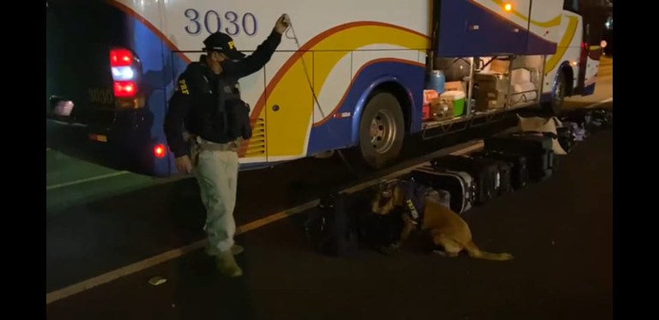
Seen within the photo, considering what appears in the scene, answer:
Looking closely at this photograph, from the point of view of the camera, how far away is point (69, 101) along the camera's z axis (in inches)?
221

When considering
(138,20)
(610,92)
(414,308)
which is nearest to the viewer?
(414,308)

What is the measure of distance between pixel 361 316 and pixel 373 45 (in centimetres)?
387

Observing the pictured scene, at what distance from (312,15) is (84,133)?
8.19 feet

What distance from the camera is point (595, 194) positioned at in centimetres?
685

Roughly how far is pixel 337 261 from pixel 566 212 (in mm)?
2712

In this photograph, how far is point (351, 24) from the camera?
262 inches

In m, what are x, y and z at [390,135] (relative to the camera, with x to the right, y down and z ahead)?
(0.80, -0.33, 7.91)

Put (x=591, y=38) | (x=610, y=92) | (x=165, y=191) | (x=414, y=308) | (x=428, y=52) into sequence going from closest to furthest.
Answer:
(x=414, y=308), (x=165, y=191), (x=428, y=52), (x=591, y=38), (x=610, y=92)

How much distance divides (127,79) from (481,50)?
5704mm

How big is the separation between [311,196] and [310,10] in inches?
79.2

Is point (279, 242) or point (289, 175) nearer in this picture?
point (279, 242)

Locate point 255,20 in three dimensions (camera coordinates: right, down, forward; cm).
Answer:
(-70, -131, 570)

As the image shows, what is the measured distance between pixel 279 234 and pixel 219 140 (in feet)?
4.64

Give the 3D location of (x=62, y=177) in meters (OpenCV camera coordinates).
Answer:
(-3.38, 0.22, 7.66)

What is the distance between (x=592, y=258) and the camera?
4980mm

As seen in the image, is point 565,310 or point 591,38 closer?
point 565,310

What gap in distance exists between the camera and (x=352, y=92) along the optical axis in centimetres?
689

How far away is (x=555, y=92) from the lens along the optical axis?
39.6 ft

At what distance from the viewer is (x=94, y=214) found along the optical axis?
20.1ft

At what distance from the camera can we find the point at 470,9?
8.52 m

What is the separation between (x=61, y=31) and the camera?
5414 mm
